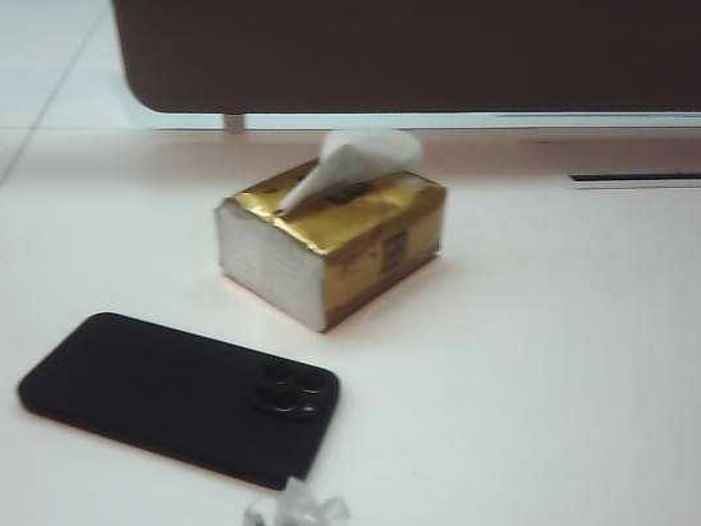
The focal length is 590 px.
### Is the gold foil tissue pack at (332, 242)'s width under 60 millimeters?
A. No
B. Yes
A

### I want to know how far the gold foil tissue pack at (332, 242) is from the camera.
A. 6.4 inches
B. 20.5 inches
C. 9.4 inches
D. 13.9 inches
D

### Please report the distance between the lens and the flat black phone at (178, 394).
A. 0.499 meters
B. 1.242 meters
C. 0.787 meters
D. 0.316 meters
D

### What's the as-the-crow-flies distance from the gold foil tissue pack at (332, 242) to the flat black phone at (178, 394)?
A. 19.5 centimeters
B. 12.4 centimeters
B

